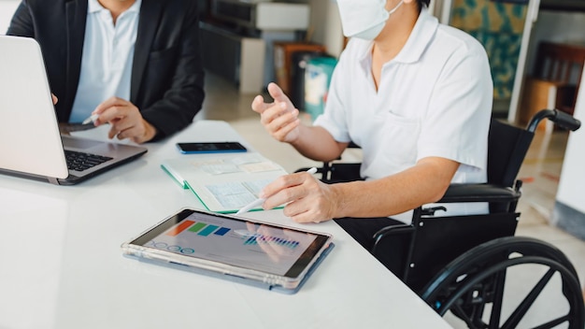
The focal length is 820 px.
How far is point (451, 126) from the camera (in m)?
1.396
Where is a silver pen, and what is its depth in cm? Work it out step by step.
Pixel: (263, 200)
Endpoints: (236, 214), (316, 168)
Size in the image = sqrt((316 - 236)^2 + (214 - 168)^2) = 92 px
Actual size ≈ 13.0 cm
Depth = focal length * actual size / size in the image = 820 * 13.0 / 92 = 115.9 cm
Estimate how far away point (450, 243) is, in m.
1.417
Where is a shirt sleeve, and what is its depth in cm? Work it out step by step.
Pixel: (460, 109)
Endpoints: (450, 159), (474, 39)
Size in the image = sqrt((474 - 450)^2 + (159 - 39)^2) = 122 px
Actual size ≈ 20.9 cm
Depth = focal length * actual size / size in the image = 820 * 20.9 / 122 = 140.5 cm
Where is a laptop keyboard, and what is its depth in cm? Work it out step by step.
Pixel: (83, 160)
Endpoints: (66, 159), (111, 159)
Size in the image = 111 - 66 = 45 px
Actual size ≈ 7.3 cm
Depth = focal length * actual size / size in the image = 820 * 7.3 / 45 = 133.0 cm
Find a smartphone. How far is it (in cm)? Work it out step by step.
Pixel: (210, 148)
Endpoints: (178, 147), (245, 148)
Size in the image = sqrt((245 - 178)^2 + (148 - 147)^2) = 67 px
Actual size ≈ 12.0 cm
Depth = focal length * actual size / size in the image = 820 * 12.0 / 67 = 146.9 cm
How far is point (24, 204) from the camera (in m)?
1.179
